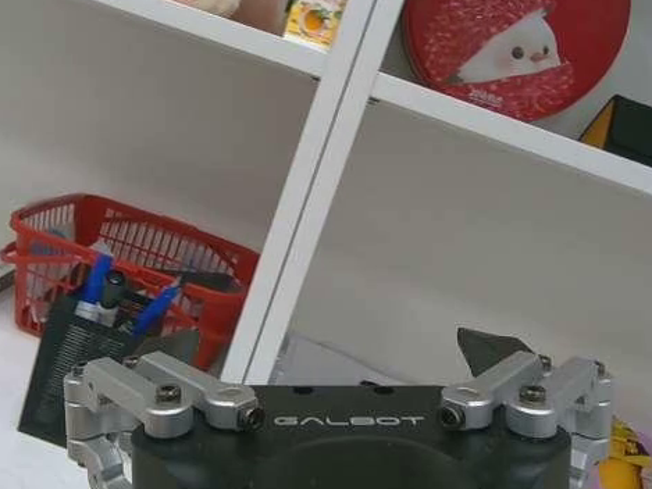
1. The point at (39, 0) and the point at (27, 320): which of them is farther from the lens?
point at (39, 0)
2. With the point at (249, 371) as zero, what's the depth of the point at (387, 211) in millimeters?
207
3. What's the camera depth reading for the point at (149, 75) in millimeters?
631
4. Estimate the camera's range to the point at (617, 64). In millimeters, please.
603
5. Tell me the distance from the viewpoint to the point at (302, 364). In millimeters, please.
643
6. Report the point-to-point distance between the point at (617, 64) and the point at (27, 320). In millimeters, please.
685
